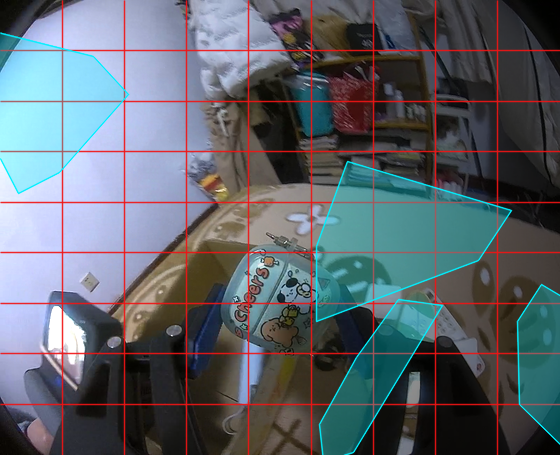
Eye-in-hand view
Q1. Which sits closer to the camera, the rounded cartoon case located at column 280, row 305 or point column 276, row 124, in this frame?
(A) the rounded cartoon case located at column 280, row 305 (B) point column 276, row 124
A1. A

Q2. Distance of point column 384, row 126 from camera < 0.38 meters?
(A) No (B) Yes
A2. A

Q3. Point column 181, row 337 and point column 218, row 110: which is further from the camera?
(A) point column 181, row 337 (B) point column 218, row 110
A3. B

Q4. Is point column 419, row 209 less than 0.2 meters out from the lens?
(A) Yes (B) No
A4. B

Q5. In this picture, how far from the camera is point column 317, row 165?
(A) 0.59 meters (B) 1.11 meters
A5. B

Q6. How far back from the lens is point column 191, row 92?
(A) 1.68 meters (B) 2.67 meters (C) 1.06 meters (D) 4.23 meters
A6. C

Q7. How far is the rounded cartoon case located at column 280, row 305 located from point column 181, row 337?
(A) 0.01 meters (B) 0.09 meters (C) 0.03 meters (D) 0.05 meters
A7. D

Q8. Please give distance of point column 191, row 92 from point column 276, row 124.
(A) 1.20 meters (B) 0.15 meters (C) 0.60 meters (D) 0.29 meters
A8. C

